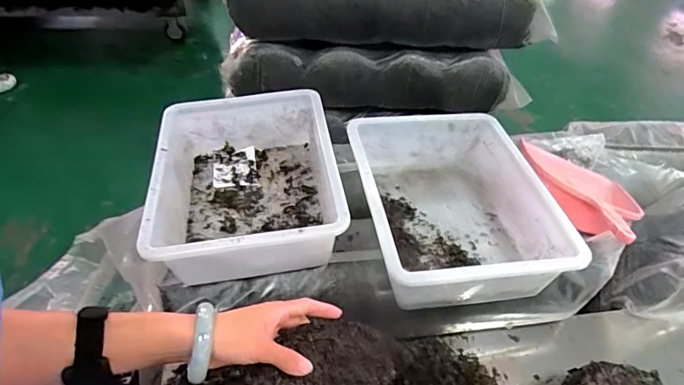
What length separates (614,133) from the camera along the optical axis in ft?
3.627

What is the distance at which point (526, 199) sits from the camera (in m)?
0.745

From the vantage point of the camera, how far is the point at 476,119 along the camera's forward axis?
2.751 ft

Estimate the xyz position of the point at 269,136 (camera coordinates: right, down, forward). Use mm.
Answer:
(-143, -111, 905)

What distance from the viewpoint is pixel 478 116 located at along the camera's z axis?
0.835 m

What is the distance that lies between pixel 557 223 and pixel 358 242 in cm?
30.7

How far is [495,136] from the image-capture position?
0.859m

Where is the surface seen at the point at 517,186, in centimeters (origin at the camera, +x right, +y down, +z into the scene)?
(30.0, -1.0, 77.5)

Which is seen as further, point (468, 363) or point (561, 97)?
point (561, 97)

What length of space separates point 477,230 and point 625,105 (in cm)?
209.2

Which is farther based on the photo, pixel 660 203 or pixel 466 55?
pixel 466 55

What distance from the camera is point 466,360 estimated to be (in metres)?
0.801

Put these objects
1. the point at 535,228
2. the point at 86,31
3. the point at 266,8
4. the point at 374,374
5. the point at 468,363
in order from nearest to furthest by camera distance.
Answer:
the point at 374,374 → the point at 535,228 → the point at 468,363 → the point at 266,8 → the point at 86,31

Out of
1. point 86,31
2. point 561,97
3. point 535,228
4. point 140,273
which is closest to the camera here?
point 535,228

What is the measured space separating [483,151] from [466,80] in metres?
0.588

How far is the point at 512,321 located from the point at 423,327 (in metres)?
0.164

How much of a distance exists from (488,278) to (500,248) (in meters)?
0.190

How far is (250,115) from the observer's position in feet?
2.853

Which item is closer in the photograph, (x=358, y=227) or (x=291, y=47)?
(x=358, y=227)

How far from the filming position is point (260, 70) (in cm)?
125.4

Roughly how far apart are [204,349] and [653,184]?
1.066m

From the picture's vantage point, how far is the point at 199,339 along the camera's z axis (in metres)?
0.426

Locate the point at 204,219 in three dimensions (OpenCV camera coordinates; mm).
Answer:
(-229, 46, 771)
